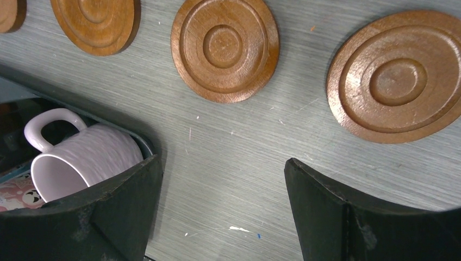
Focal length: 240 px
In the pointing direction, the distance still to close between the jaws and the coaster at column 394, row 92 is 0.073m.
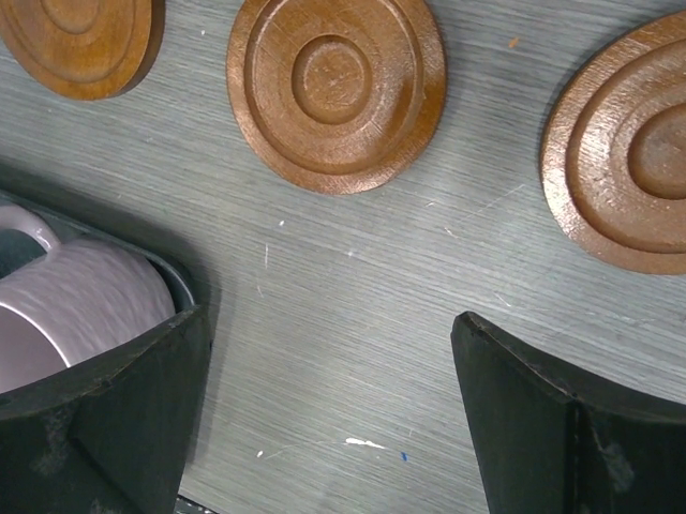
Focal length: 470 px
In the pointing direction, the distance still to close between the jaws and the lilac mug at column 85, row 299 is 0.071m.
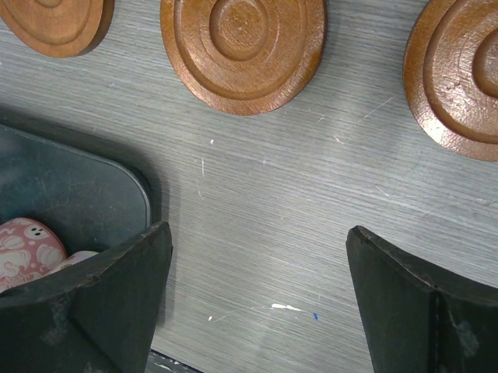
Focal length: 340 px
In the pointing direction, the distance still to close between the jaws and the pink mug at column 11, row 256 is 0.077m.
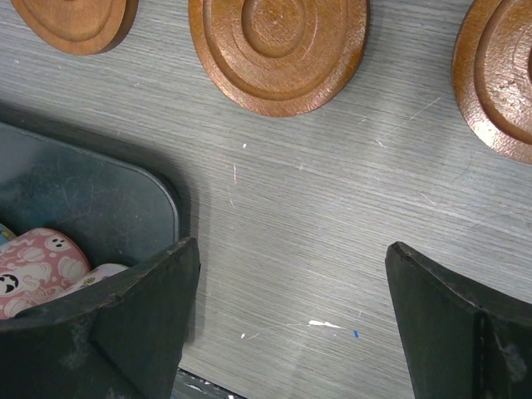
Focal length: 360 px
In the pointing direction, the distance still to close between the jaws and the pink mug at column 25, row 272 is 0.076m.
